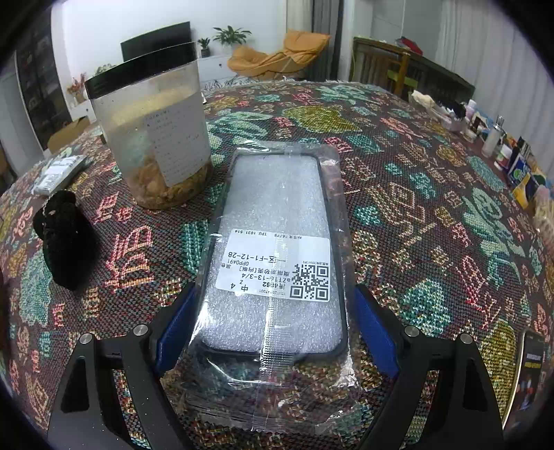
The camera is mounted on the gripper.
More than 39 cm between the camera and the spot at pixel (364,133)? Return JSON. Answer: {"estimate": false}
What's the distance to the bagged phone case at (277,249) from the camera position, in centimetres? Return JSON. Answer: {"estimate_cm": 12.9}
